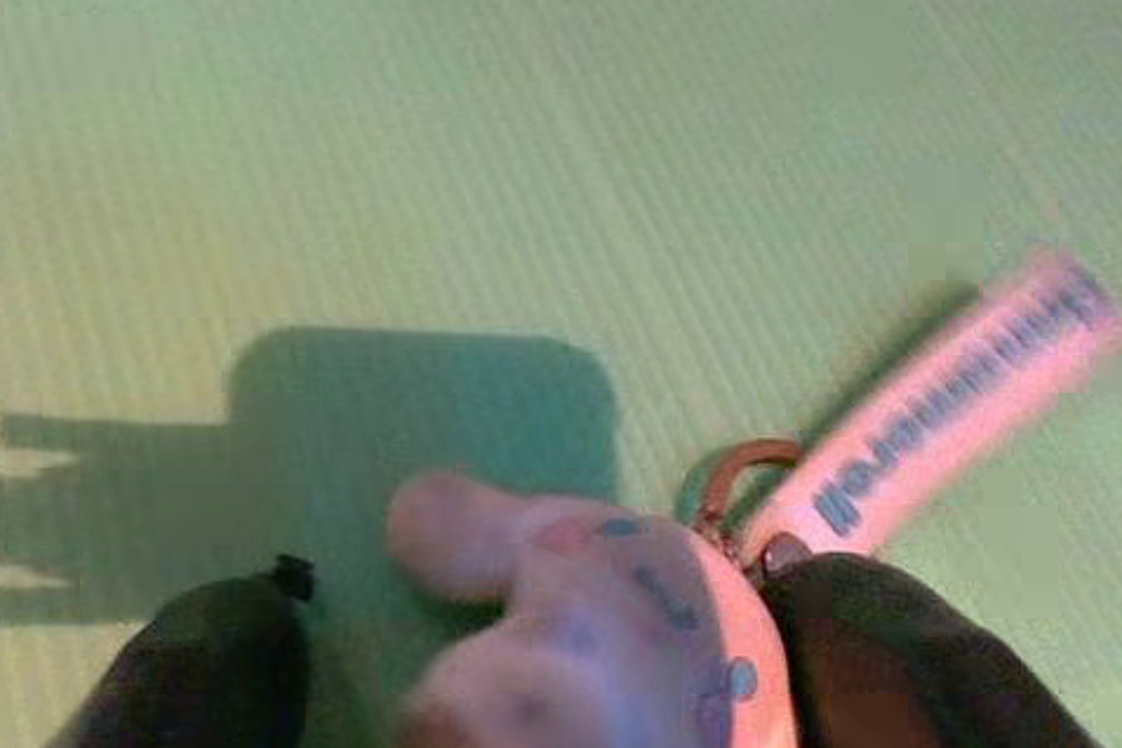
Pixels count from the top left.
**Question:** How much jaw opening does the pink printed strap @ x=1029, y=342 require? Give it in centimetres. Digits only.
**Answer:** 1.5

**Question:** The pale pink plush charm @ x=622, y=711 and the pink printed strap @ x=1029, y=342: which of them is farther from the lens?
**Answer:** pink printed strap

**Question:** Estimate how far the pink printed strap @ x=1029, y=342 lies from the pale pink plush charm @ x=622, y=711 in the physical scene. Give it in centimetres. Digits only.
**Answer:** 8.4

